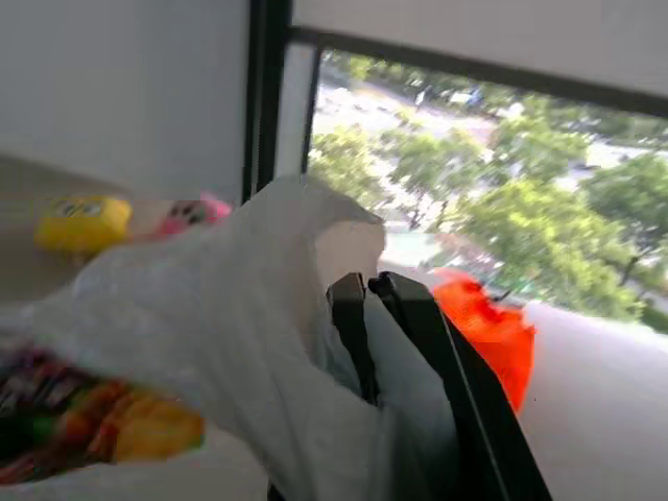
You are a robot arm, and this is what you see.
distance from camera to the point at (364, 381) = 7.0cm.
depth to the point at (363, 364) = 7.0cm.
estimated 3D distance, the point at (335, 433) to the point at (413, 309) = 2.5cm.
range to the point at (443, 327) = 7.2cm.
